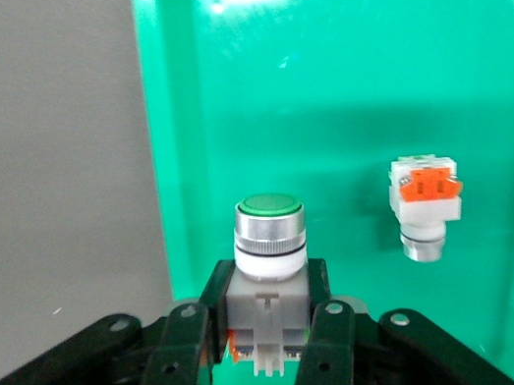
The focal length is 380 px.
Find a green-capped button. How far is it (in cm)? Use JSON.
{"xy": [260, 204], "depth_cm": 15.3}
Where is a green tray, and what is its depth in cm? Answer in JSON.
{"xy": [315, 51], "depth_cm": 23.2}
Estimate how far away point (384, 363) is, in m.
0.105
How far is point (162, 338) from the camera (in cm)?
10.2
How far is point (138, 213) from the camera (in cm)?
26.4
